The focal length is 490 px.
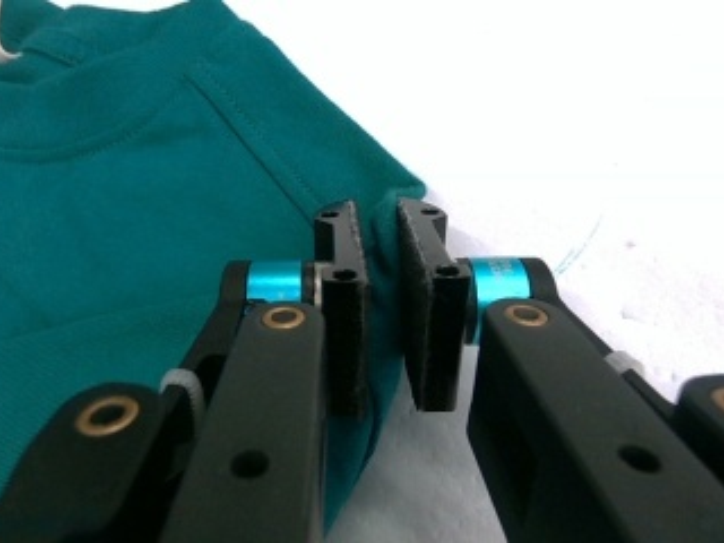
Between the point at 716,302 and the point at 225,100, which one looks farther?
the point at 225,100

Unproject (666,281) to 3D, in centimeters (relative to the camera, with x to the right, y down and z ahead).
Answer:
(6.3, 0.2, 10.5)

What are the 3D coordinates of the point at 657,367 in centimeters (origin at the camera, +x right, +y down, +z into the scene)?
(5.8, 1.9, 9.9)

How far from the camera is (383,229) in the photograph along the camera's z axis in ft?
0.35

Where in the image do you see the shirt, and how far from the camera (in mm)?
[84,247], 117 mm

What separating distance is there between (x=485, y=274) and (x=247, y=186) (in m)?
0.06

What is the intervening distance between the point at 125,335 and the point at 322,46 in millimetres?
99

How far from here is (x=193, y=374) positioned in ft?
0.22

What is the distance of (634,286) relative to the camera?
0.10 metres

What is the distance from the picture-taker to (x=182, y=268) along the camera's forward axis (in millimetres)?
111

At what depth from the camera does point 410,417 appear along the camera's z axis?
0.316 ft

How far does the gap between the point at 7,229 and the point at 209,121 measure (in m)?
0.06

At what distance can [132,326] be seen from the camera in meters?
0.10

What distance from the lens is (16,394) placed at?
0.10 metres

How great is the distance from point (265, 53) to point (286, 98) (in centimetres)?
1.7

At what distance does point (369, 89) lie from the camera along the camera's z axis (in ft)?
0.45

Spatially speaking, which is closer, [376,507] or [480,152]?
[376,507]

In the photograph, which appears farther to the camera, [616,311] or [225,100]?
[225,100]
